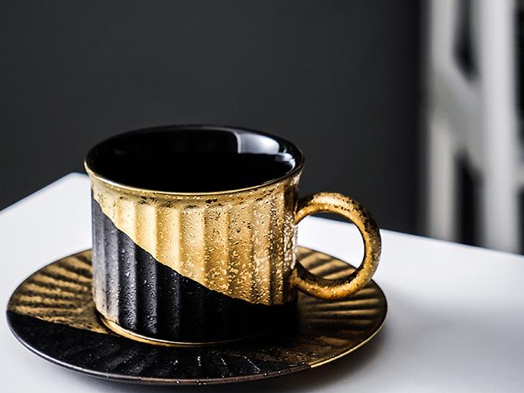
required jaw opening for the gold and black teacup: 10.6 cm
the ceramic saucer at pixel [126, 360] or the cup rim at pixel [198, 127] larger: the ceramic saucer
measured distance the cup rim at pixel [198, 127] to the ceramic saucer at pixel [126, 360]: 11.4 cm
